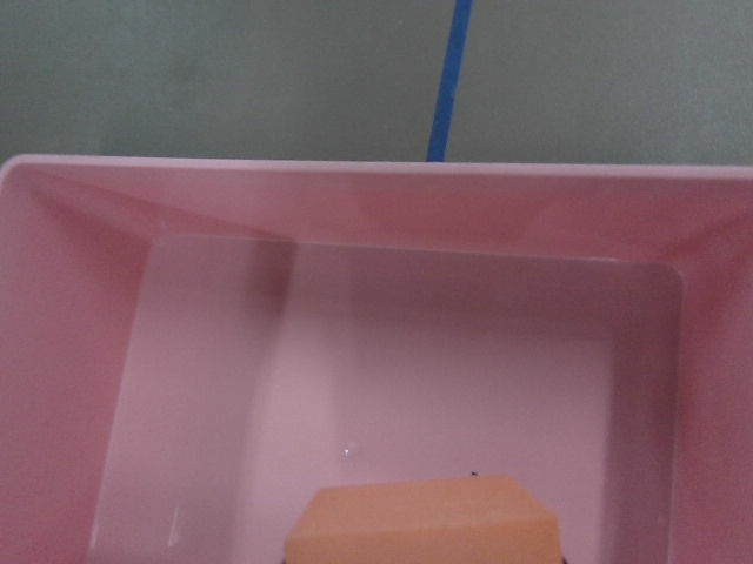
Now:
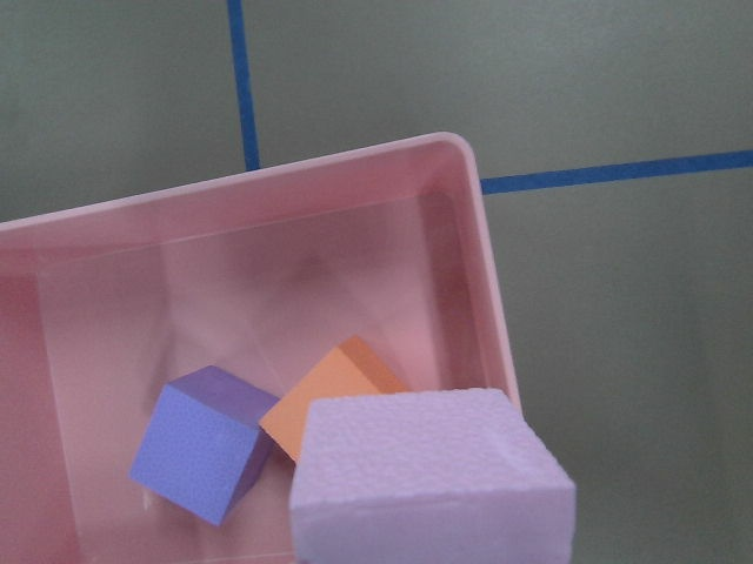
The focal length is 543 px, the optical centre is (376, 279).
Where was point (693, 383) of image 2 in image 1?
out of view
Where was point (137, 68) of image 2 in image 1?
[333, 49]
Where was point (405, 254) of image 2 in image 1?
[599, 336]
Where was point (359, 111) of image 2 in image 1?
[582, 147]
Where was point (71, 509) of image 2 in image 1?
[91, 521]
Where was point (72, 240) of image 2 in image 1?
[207, 204]
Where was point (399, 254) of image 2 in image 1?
[590, 334]
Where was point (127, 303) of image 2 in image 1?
[237, 299]
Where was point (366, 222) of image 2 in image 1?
[556, 282]
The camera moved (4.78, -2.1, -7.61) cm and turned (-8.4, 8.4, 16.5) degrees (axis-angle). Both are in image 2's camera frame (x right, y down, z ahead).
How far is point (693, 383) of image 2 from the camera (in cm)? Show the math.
Same point in image 1: out of view, so can't triangulate
Estimated depth ≈ 32.8 cm
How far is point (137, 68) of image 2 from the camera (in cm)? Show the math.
Same point in image 1: (333, 49)
Lens distortion: small
Corrected for the turn = (333, 49) rotated by (8.4, -8.4, -16.5) degrees = (162, -24)
Shift in y = -24 - 68 = -92 px
Pixels from centre = -24 - 279 = -303 px
Depth = (focal length * move down - pixels from centre * move ahead) / shift = (543 * (-2.1) - (-303) * (-7.61)) / (-92) = (-1140.3 - 2305.83) / (-92) = -3446.13 / (-92) = 37.5 cm
